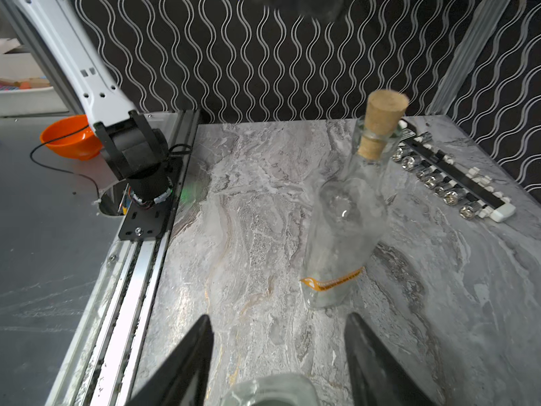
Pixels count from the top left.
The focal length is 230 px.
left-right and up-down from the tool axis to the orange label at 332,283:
right: 5.6 cm / down: 10.1 cm
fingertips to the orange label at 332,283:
16.9 cm
